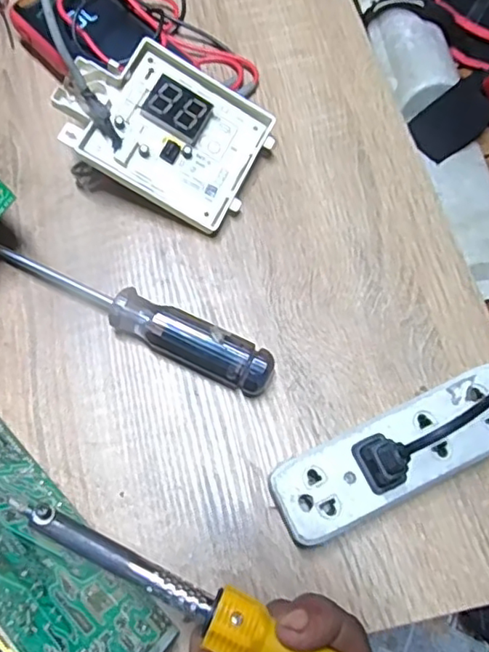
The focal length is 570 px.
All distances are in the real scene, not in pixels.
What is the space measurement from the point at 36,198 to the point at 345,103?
0.235 metres

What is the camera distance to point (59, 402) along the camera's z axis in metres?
0.345

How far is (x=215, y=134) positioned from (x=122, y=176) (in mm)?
71

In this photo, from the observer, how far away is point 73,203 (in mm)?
388

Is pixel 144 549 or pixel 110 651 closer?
pixel 110 651

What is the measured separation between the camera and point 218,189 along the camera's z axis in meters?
0.377

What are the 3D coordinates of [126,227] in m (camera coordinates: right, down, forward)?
(-0.080, -0.068, 0.381)

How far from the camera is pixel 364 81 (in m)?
0.423

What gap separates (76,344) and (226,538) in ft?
0.479

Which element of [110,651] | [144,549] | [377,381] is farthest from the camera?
[377,381]

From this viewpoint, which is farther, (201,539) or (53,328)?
(53,328)

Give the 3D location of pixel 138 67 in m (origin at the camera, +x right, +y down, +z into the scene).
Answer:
(-0.071, -0.174, 0.369)

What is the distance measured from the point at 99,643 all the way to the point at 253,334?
0.185m

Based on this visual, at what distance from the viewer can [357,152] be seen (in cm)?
40.4

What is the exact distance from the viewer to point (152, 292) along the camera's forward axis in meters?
0.369

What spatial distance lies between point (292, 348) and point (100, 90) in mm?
209

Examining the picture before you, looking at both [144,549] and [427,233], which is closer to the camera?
[144,549]

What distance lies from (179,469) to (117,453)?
38mm

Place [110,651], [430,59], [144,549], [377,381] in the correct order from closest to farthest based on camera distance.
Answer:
[110,651], [144,549], [377,381], [430,59]

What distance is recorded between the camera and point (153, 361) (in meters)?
0.356

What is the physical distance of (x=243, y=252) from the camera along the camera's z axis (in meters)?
0.377

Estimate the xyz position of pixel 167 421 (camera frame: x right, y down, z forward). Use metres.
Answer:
(-0.046, 0.057, 0.344)

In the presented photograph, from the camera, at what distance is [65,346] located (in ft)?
1.173
